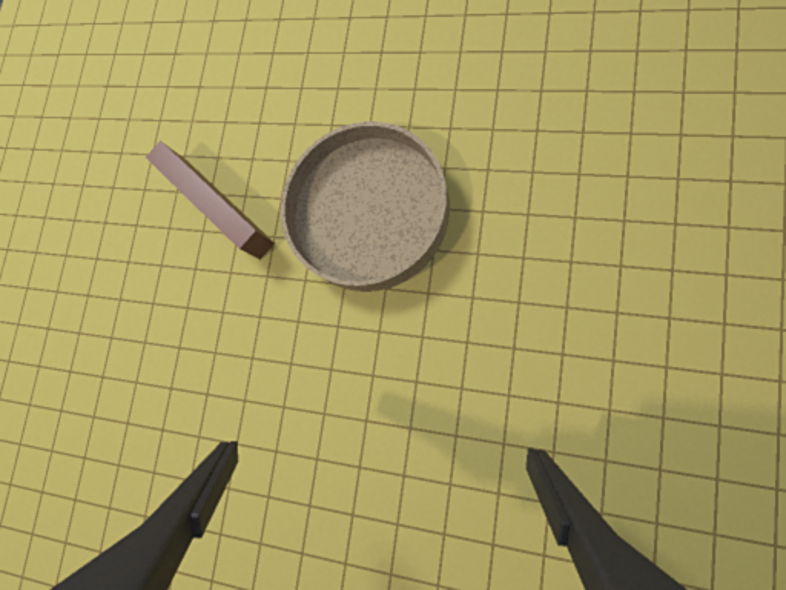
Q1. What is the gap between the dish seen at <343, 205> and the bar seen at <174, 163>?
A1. 0.9 cm.

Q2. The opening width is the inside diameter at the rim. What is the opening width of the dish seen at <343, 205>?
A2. 6.2 cm.

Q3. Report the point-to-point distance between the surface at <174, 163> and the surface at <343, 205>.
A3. 7.2 cm.

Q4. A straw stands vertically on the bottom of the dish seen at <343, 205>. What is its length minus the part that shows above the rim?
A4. 1.0 cm.

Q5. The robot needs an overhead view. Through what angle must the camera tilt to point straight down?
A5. 16 deg.

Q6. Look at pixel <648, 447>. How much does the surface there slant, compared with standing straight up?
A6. 90 deg.

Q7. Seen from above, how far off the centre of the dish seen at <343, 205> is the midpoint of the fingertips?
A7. 9.0 cm.

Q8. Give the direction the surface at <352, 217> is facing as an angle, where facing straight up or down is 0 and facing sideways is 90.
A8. 0 deg.

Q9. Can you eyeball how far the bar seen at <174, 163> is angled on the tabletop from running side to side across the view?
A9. 43 deg.

